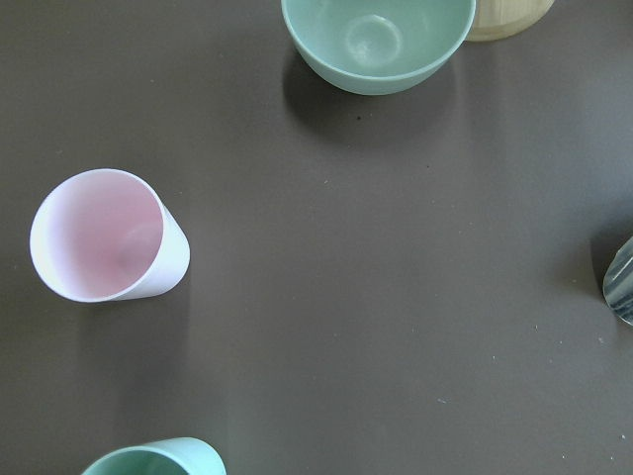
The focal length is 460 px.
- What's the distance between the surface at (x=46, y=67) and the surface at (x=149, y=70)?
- ~8.6 cm
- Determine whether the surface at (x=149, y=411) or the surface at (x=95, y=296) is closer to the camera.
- the surface at (x=95, y=296)
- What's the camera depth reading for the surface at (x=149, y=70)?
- ~37.2 cm
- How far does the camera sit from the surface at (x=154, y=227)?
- ~34.0 cm
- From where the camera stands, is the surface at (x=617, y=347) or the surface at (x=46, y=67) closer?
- the surface at (x=617, y=347)
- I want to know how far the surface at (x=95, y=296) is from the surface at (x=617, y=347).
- ~34.3 cm
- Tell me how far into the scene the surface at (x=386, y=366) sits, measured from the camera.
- ~31.6 cm
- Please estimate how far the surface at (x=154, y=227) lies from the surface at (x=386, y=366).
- ~19.6 cm
